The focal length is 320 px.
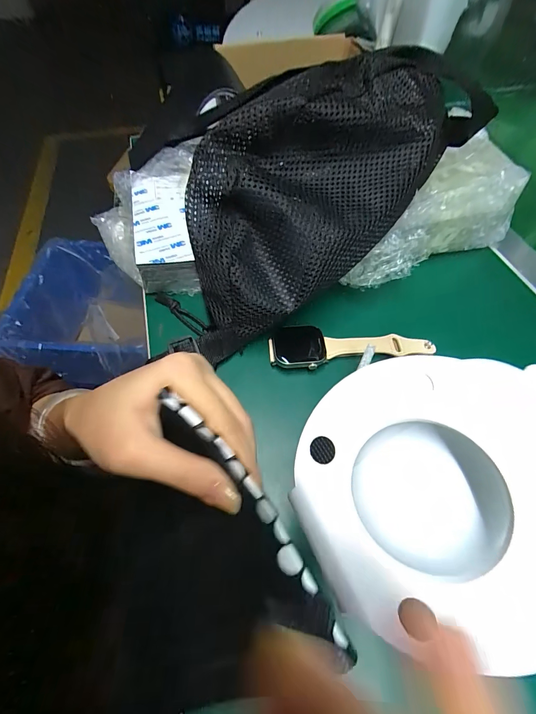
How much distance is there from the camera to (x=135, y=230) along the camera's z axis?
0.280 meters

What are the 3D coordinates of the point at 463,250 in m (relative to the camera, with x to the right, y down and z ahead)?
(0.197, -0.107, 0.324)

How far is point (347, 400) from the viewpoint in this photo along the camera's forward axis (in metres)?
0.118

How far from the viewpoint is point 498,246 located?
13.05 inches

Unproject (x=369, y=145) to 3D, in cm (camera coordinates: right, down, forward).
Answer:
(7.3, -15.2, 23.2)

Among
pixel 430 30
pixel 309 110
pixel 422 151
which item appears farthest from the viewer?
pixel 430 30

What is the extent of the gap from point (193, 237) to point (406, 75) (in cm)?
20.0

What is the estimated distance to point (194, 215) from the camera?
0.222m

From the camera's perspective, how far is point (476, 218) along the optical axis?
291 mm

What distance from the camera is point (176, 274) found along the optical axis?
0.901 feet

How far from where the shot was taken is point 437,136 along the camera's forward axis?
24.6 centimetres

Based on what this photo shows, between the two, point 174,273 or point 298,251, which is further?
point 174,273

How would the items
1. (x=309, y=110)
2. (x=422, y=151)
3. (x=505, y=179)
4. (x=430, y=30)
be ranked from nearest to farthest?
(x=309, y=110) < (x=422, y=151) < (x=505, y=179) < (x=430, y=30)

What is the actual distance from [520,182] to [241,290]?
0.263 m

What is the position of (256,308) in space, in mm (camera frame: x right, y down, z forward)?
(-8, -35, 229)

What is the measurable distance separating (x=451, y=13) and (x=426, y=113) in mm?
279

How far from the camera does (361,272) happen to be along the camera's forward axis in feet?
0.882

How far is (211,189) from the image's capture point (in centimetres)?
21.1

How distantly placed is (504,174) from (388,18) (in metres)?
0.305

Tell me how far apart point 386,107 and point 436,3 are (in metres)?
0.277

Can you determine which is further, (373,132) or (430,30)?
(430,30)

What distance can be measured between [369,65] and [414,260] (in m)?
0.143

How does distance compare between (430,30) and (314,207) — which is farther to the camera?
(430,30)
